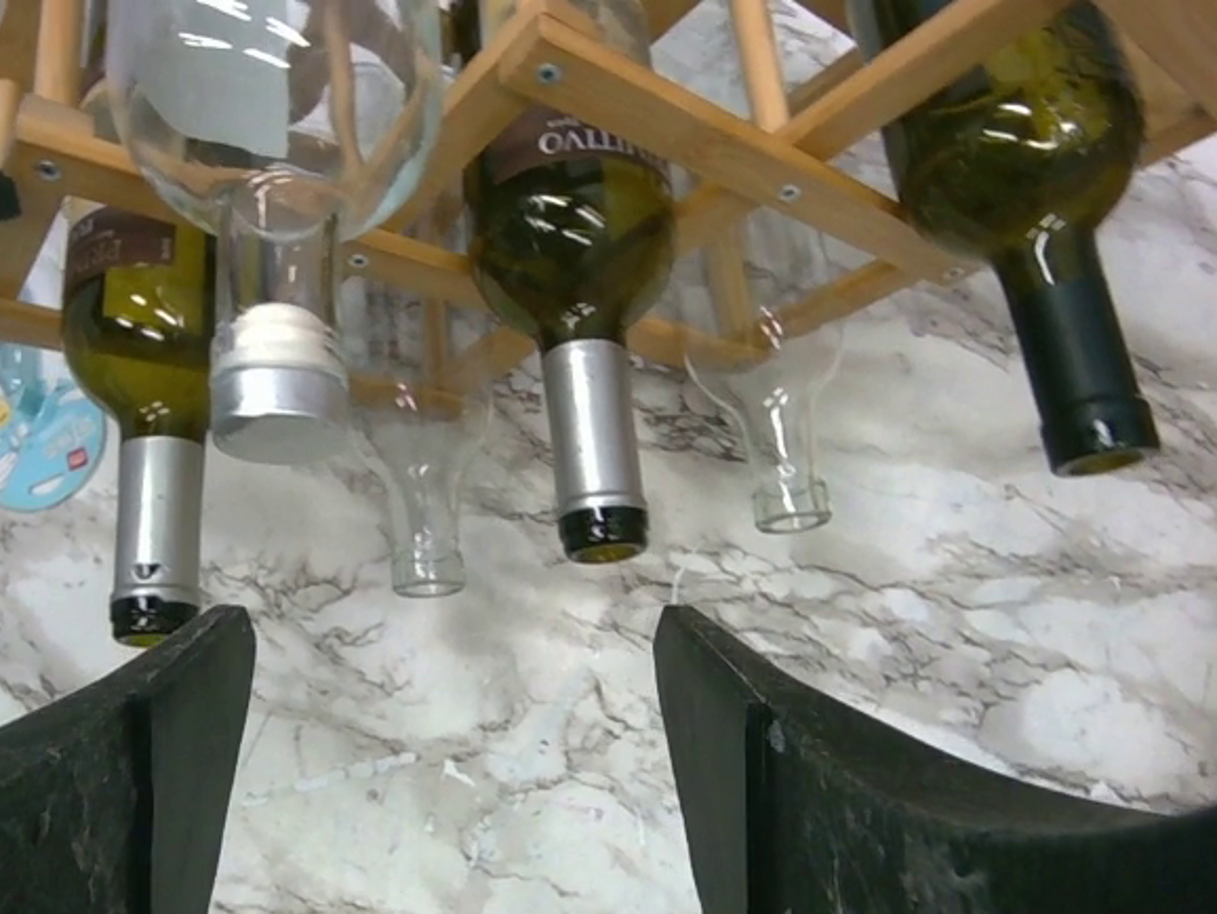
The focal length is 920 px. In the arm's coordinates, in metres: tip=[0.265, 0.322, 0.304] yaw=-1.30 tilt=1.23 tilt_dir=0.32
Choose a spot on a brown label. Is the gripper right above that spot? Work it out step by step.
Brown label: at (114, 236)
Where the gripper would land: (581, 767)
Offset right in the picture ≈ -0.138 m
Offset up in the picture ≈ 0.163 m
Picture right, in the arm's axes = (cos(yaw), sin(yaw)) = (cos(-1.30), sin(-1.30)) = (0.267, -0.964)
Picture up, in the arm's axes = (-sin(yaw), cos(yaw)) = (0.964, 0.267)
Move = offset right × picture right + offset up × picture up = -0.138 × (0.267, -0.964) + 0.163 × (0.964, 0.267) = (0.120, 0.177) m
Goal = tip + move = (0.265, 0.322) + (0.120, 0.177) = (0.385, 0.499) m
Length of the move = √(0.120² + 0.177²) = 0.214 m
Lined up (within 0.02 m)? 0.214 ≥ 0.02, so no
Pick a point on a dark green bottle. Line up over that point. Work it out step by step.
Dark green bottle: at (1013, 148)
Where the gripper would land: (581, 767)
Offset right in the picture ≈ 0.155 m
Offset up in the picture ≈ 0.168 m
Picture right, in the arm's axes = (cos(yaw), sin(yaw)) = (cos(-1.30), sin(-1.30)) = (0.267, -0.964)
Picture up, in the arm's axes = (-sin(yaw), cos(yaw)) = (0.964, 0.267)
Move = offset right × picture right + offset up × picture up = 0.155 × (0.267, -0.964) + 0.168 × (0.964, 0.267) = (0.203, -0.105) m
Goal = tip + move = (0.265, 0.322) + (0.203, -0.105) = (0.468, 0.217) m
Length of the move = √(0.203² + (-0.105)²) = 0.229 m
Lined up before moving (within 0.02 m)? 0.229 ≥ 0.02, so no
